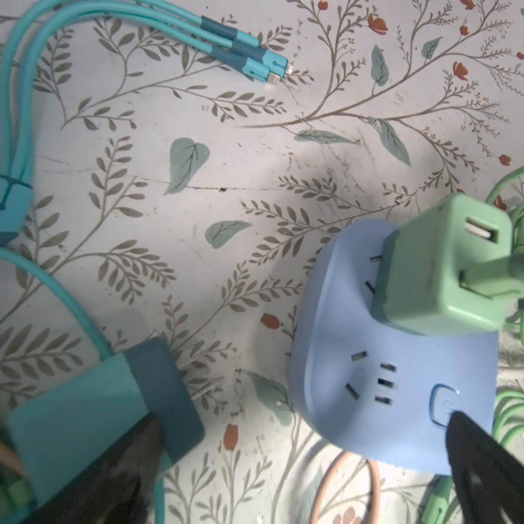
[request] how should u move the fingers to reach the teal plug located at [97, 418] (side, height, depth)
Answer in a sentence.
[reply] To touch the teal plug located at [97, 418], the robot must shift its gripper 0.064 meters left, 0.004 meters up and 0.002 meters forward.
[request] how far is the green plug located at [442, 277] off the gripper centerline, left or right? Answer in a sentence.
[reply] To line the gripper up with the green plug located at [442, 277], it needs to move 0.044 meters right.
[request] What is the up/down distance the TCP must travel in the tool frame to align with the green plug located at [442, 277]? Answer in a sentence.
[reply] For the arm to point straight at the green plug located at [442, 277], its up/down shift in the gripper's own frame is 0.043 meters up.
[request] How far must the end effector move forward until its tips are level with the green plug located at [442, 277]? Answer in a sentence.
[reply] In the pointing direction, the distance still to close between the jaws and the green plug located at [442, 277] is 0.017 meters.
